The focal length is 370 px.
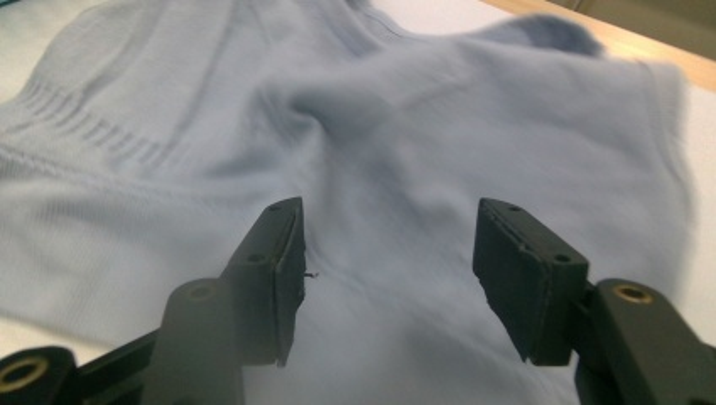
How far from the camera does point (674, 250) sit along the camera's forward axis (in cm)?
17.7

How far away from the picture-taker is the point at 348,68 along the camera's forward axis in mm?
222

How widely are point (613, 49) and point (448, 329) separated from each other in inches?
12.54

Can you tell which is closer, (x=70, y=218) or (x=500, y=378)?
(x=500, y=378)

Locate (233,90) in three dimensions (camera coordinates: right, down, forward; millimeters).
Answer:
(-72, -65, 212)

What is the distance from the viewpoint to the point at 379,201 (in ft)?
0.58

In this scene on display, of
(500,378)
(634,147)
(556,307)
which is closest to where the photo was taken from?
(556,307)

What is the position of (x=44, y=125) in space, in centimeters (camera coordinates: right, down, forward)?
(-15.9, -3.9, 18.5)

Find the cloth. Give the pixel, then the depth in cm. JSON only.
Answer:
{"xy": [423, 108], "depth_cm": 20.9}

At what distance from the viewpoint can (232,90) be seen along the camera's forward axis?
212 millimetres

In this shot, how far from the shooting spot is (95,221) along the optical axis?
0.516ft

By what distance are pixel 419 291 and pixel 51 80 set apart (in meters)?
0.23

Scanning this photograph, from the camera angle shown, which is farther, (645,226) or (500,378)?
(645,226)

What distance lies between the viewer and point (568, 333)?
0.232 ft

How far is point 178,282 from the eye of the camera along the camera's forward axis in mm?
145

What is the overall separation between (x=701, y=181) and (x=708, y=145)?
3.6 centimetres

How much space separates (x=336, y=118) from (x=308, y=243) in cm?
7.4

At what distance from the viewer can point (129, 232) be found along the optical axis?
0.16 meters
